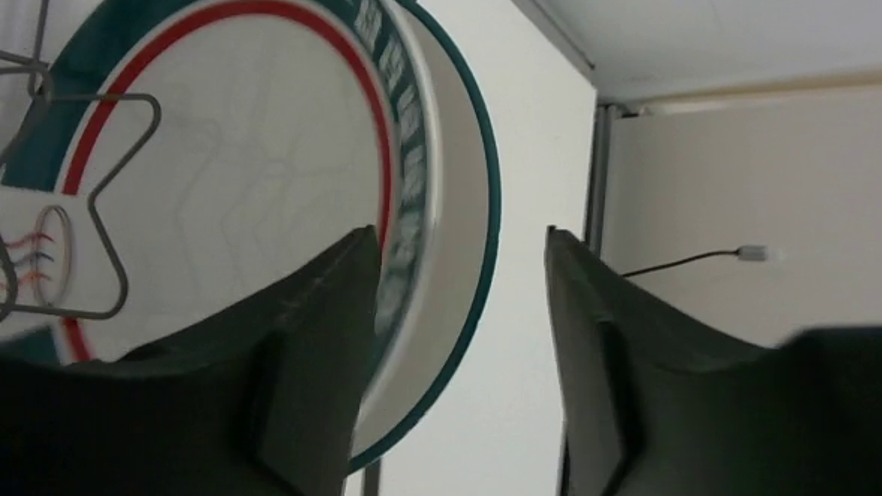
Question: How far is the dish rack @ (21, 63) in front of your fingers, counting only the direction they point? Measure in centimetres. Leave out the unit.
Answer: 11.6

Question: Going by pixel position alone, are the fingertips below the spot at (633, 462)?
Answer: no

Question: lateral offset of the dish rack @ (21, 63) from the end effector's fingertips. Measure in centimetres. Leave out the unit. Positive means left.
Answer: +19.2

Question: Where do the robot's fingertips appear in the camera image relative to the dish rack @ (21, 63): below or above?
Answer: below

